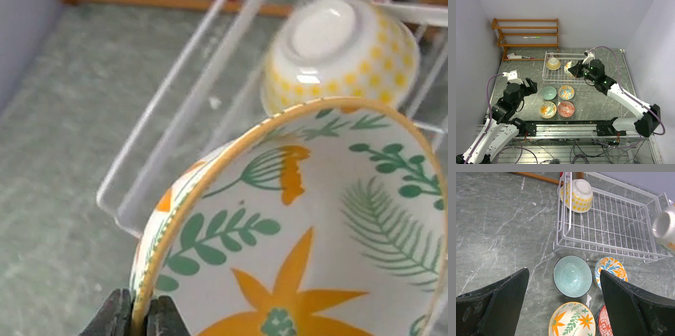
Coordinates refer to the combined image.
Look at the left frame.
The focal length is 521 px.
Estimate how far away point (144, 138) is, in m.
0.563
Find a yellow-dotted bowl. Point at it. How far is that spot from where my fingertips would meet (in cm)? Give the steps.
Where the fingertips would meet: pixel (153, 298), depth: about 14.9 cm
Yellow-dotted bowl: pixel (340, 52), depth: about 36.1 cm
Forward = object depth - fingertip depth = 36.1 - 14.9 = 21.2 cm
Right of the fingertips: about 12.6 cm
Down from the fingertips: about -14.7 cm
Distance = sqrt(forward^2 + right^2 + down^2) = sqrt(21.2^2 + 12.6^2 + (-14.7)^2) = 28.7 cm
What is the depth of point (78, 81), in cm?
66.0
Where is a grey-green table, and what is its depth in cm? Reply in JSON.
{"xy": [24, 230], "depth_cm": 60.8}
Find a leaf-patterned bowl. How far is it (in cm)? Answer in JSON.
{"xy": [313, 270], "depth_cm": 20.1}
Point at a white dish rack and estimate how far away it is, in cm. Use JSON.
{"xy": [206, 74], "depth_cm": 40.2}
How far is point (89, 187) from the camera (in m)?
0.581
